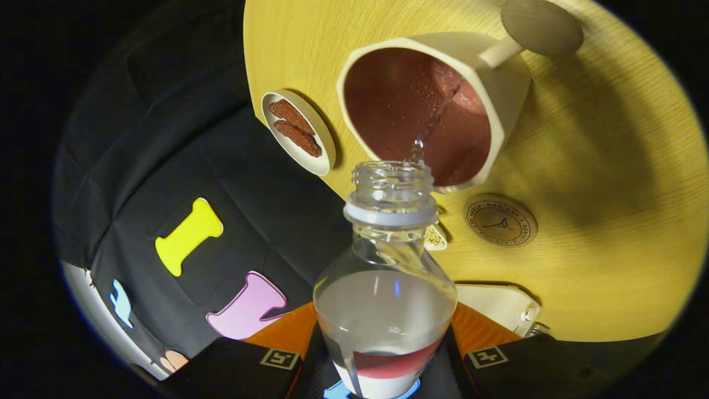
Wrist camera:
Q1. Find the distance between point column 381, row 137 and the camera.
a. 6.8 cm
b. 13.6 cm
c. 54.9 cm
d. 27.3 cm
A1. b. 13.6 cm

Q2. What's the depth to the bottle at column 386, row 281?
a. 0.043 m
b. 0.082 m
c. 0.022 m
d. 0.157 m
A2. b. 0.082 m

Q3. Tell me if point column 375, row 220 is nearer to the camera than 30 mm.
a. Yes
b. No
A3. b. No

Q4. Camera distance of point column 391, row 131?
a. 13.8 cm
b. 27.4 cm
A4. a. 13.8 cm

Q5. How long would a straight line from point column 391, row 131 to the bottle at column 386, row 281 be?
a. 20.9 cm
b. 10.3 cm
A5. b. 10.3 cm

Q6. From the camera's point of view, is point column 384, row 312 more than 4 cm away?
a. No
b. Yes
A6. b. Yes

